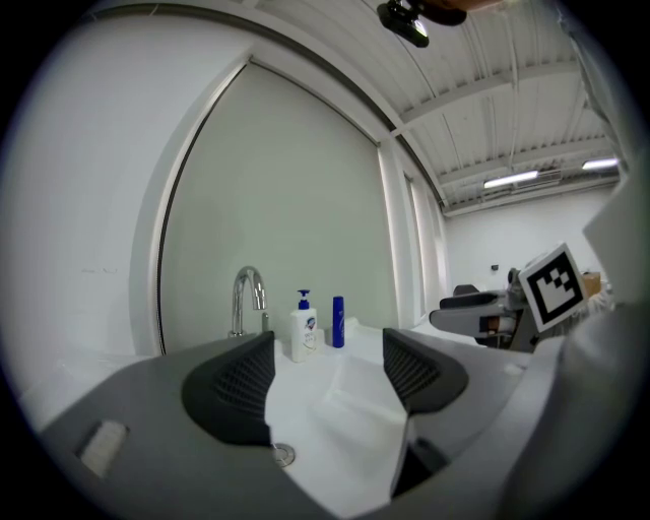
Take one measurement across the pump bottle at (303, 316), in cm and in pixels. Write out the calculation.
Real size ≈ 19.5 cm
Edge pixels: (303, 290), (303, 361)
Size in pixels = 361 - 290 = 71 px
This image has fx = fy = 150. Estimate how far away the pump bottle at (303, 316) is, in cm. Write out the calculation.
Distance from the camera = focal length * real size / size in pixels = 150 * 19.5 / 71 = 41.2 cm
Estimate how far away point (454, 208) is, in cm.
312.3
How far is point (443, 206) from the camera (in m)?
3.306
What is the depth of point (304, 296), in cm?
42.4
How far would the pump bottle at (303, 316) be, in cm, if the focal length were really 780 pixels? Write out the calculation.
Distance from the camera = focal length * real size / size in pixels = 780 * 19.5 / 71 = 214.2 cm
